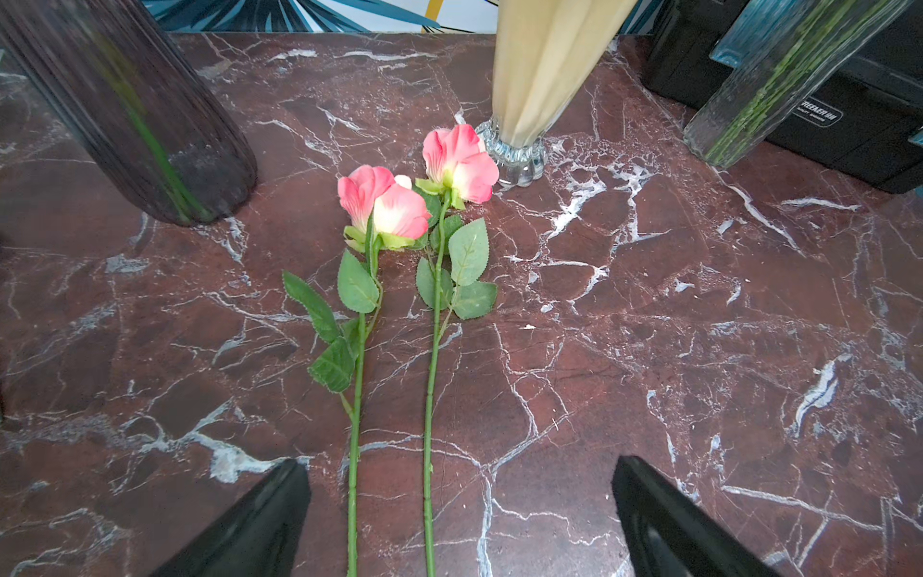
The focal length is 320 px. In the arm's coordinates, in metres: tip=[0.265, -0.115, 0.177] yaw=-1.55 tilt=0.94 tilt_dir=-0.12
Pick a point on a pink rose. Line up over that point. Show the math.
Pink rose: at (459, 165)
Going straight down, the gripper lands at: (421, 462)
Gap right in the picture ≈ 0.022 m
Gap up in the picture ≈ 0.236 m
Picture right, in the arm's axes = (cos(yaw), sin(yaw)) = (cos(-1.55), sin(-1.55)) = (0.021, -1.000)
Picture up, in the arm's axes = (-sin(yaw), cos(yaw)) = (1.000, 0.021)
Move = gap right * picture right + gap up * picture up = 0.022 * (0.021, -1.000) + 0.236 * (1.000, 0.021) = (0.236, -0.017) m
New position = tip + move = (0.265, -0.115) + (0.236, -0.017) = (0.501, -0.132) m
Length of the move = sqrt(0.236^2 + (-0.017)^2) = 0.237 m
Lined up before moving (within 0.02 m)? 0.237 >= 0.02, so no
